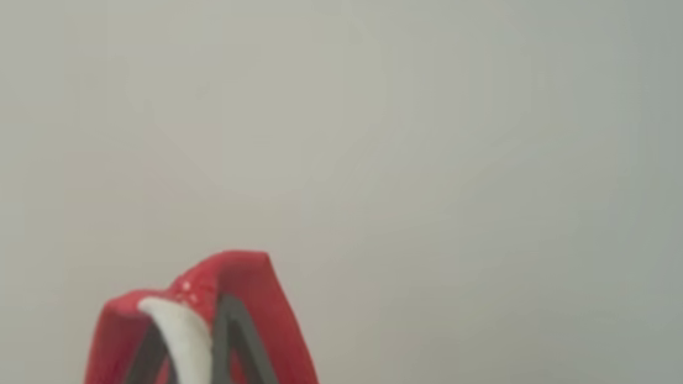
- Who's farther from the camera here, point (x=125, y=279) or point (x=532, y=43)?
- point (x=125, y=279)
- Looking at this photo, what's the depth of point (x=343, y=82) (cm)?
- ~31.7 cm
- Find the distance between point (x=625, y=261) and the camera. Give it in cm.
- ~32.9 cm
- Range to point (x=379, y=59) (cm)?
- ~31.1 cm
- Need depth of point (x=595, y=106) from the camera. Give it in cm.
- ~30.7 cm
- So how far away from us is point (x=421, y=9) in this picture (cm)?
- ~30.2 cm
